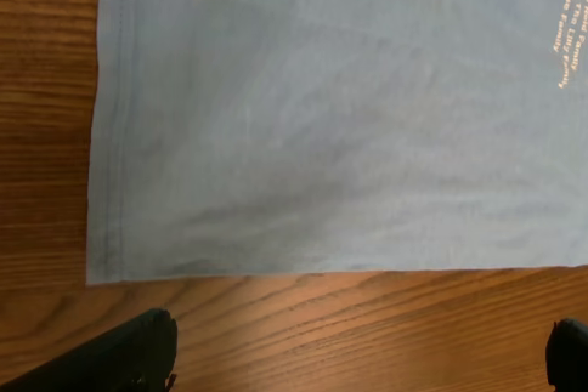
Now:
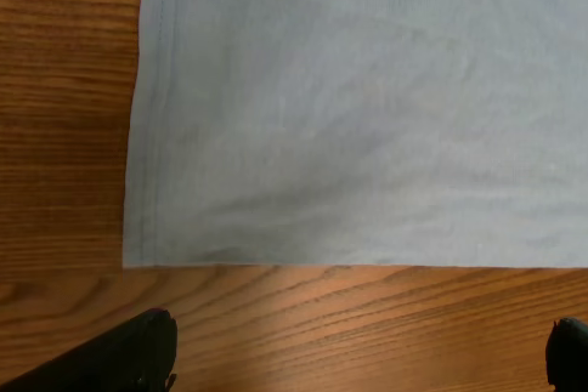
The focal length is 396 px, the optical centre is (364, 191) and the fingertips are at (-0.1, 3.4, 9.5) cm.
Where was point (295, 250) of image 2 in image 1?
[267, 260]
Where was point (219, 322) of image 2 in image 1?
[191, 335]
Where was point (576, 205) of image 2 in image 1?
[542, 206]
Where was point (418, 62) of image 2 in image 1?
[383, 70]
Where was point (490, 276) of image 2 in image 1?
[462, 278]
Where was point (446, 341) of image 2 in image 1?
[422, 344]
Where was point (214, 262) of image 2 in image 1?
[184, 275]
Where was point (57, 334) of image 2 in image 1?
[18, 356]
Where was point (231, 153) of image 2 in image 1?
[197, 165]
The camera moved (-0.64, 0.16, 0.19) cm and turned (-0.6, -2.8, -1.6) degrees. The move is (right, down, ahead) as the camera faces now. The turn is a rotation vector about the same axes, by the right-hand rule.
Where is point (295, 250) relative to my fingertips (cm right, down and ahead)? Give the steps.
Same point in image 1: (267, 260)
Lens distortion: small
With the camera's turn undone = (267, 260) rotated by (0.6, 2.8, 1.6) degrees = (286, 253)
Parallax in x = 286 - 295 = -9 px, too small to triangulate
Depth by eye: about 23.8 cm
Right of the camera = (x - centre x) * depth / focal length = (295 - 364) * 23.8 / 396 = -4.1 cm
Down from the camera = (y - centre y) * depth / focal length = (250 - 191) * 23.8 / 396 = 3.5 cm
Offset = (right, down, depth) - fingertips = (-4.1, 3.5, 23.8) - (-0.1, 3.4, 9.5) = (-4.0, 0.1, 14.3) cm
Would closing now pinch that exact spot? no
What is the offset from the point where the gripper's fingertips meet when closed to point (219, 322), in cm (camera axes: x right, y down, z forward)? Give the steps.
Same point in image 1: (191, 335)
Lens distortion: small
With the camera's turn undone = (191, 335) rotated by (0.6, 2.8, 1.6) degrees = (210, 323)
Parallax in x = 210 - 219 = -9 px, too small to triangulate
Depth by eye: about 24.2 cm
Right of the camera = (x - centre x) * depth / focal length = (219 - 364) * 24.2 / 396 = -8.9 cm
Down from the camera = (y - centre y) * depth / focal length = (322 - 191) * 24.2 / 396 = 8.0 cm
Offset = (right, down, depth) - fingertips = (-8.9, 8.0, 24.2) - (-0.1, 3.4, 9.5) = (-8.8, 4.6, 14.7) cm
Would closing now pinch that exact spot? no
